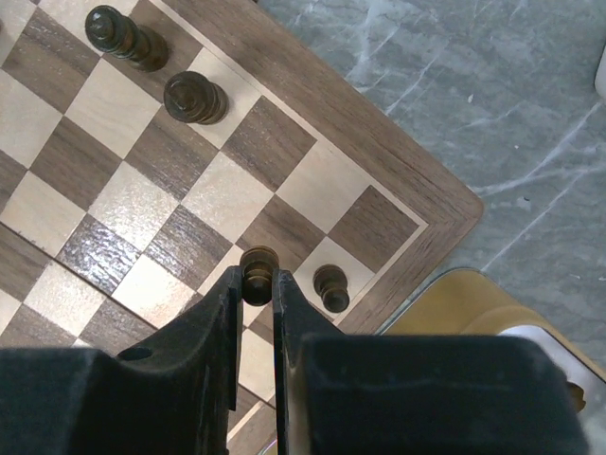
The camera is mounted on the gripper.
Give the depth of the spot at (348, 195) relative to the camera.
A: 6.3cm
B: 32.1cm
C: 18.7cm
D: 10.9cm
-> C
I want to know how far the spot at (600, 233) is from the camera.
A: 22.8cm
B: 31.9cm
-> A
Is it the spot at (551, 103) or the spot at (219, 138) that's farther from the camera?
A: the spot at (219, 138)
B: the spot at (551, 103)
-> B
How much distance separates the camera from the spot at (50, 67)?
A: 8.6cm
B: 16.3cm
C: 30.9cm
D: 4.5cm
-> B
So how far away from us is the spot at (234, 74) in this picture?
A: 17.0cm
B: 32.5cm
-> A
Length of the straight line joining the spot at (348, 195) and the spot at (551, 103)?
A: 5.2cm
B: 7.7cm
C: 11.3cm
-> C
